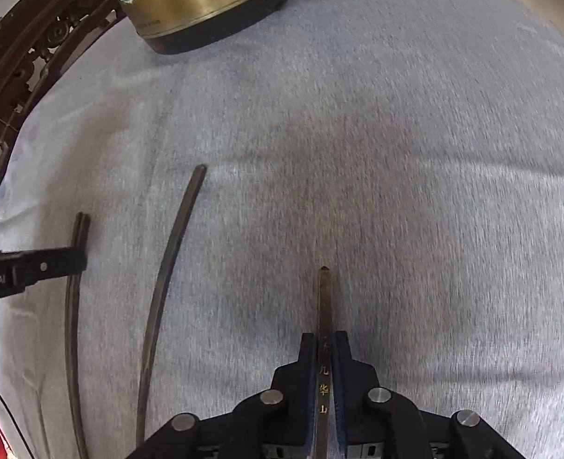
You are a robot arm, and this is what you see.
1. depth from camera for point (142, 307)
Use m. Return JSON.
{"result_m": 0.152}
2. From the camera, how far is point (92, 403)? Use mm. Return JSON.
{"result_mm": 143}
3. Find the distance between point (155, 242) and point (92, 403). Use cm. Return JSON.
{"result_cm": 12.9}
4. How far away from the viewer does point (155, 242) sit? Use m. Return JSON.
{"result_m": 0.163}
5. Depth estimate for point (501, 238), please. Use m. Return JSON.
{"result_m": 0.115}
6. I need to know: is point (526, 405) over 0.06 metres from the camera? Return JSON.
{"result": true}
